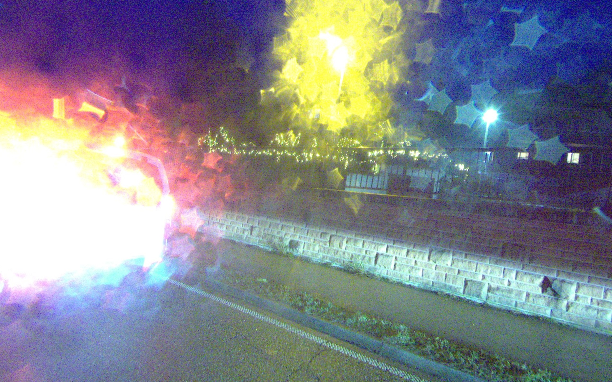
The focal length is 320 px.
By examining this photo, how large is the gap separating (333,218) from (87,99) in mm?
5130

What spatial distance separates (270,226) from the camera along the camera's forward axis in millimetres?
8312

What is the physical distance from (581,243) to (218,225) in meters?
8.05

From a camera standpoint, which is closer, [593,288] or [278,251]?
[593,288]

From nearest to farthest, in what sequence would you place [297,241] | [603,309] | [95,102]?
[95,102], [603,309], [297,241]

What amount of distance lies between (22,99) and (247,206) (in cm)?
583

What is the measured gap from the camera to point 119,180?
390 cm

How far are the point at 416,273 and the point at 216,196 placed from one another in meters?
6.00

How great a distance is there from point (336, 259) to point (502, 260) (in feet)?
10.5

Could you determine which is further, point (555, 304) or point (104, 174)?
point (555, 304)

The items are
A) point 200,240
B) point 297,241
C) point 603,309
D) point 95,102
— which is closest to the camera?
point 95,102

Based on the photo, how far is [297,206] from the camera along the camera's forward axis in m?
7.97

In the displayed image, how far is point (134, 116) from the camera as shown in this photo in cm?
393

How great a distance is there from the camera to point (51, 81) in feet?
10.5

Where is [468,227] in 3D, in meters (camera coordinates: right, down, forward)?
(2.99, 0.65, 5.91)

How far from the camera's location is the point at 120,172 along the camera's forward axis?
3.97m

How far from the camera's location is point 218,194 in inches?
373

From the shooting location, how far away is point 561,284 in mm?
5077

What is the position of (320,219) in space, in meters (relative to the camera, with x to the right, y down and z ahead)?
(0.33, 0.64, 7.60)

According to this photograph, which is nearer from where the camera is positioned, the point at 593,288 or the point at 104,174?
the point at 104,174

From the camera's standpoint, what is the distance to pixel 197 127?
3844 centimetres

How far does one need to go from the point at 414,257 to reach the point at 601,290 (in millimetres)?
2800

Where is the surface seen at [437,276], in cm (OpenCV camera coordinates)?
(251, 157, 609)
